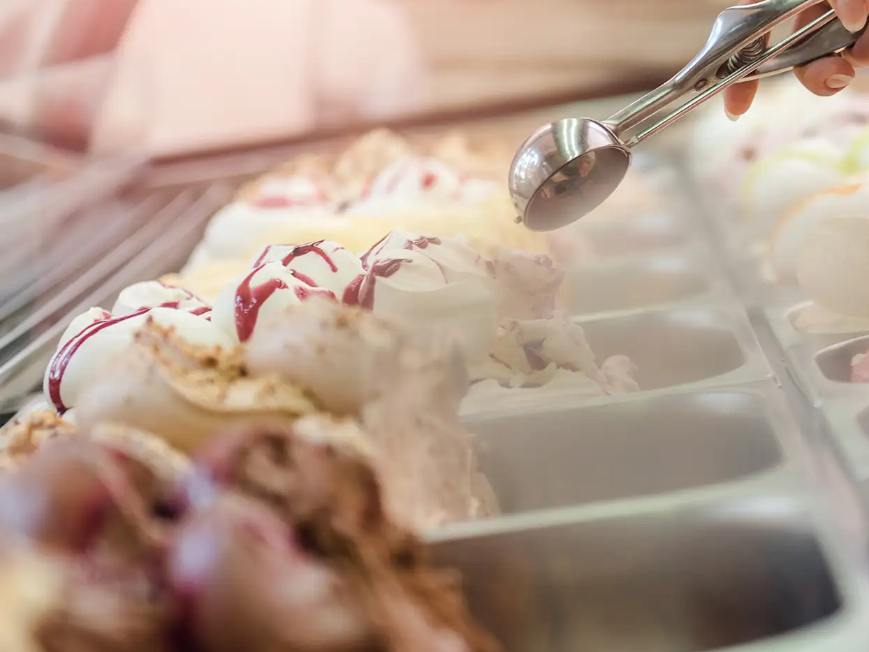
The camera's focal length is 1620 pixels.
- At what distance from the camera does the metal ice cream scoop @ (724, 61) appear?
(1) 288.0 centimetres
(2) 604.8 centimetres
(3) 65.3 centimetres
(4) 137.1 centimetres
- 3
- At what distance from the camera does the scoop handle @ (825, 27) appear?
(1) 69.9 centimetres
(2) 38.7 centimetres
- 1
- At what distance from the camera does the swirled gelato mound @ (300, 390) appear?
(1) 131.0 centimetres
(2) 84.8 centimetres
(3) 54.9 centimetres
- 3
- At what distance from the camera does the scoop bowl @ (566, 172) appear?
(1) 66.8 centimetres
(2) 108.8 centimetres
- 1
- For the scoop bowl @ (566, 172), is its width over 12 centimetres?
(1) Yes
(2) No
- 2
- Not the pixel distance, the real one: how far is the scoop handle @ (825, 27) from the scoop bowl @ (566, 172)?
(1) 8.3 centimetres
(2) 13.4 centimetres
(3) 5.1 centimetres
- 2
